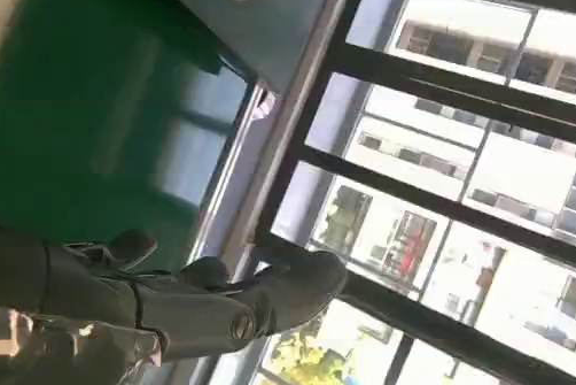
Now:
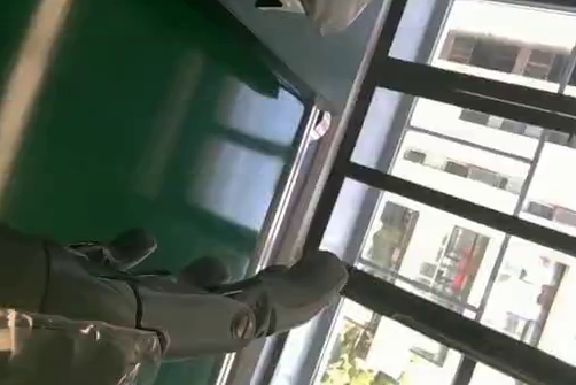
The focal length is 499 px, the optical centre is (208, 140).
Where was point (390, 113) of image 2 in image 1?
[346, 99]
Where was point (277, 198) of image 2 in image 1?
[217, 175]
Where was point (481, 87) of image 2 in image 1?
[433, 77]
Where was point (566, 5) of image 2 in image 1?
[516, 0]
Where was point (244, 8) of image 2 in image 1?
out of view
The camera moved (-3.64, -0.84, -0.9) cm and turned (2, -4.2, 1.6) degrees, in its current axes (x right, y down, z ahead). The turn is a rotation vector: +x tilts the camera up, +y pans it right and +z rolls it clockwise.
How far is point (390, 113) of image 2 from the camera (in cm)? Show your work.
In image 1: (346, 99)
Lens distortion: small
Corrected for the turn = (346, 99) rotated by (-2, 4.2, -1.6) degrees = (385, 111)
Parallax in x = 385 - 390 = -5 px, too small to triangulate
Depth by eye: about 341.2 cm
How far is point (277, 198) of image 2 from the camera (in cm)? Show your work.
In image 1: (217, 175)
Lens distortion: small
Corrected for the turn = (217, 175) rotated by (-2, 4.2, -1.6) degrees = (255, 192)
Parallax in x = 255 - 277 = -22 px
Pixels from centre = 255 - 208 = 47 px
Depth = (focal length * move right - pixels from centre * move ahead) / parallax = (499 * (-3.64) - 47 * (-0.9)) / (-22) = (-1816.36 - (-42.3)) / (-22) = -1774.06 / (-22) = 80.6 cm
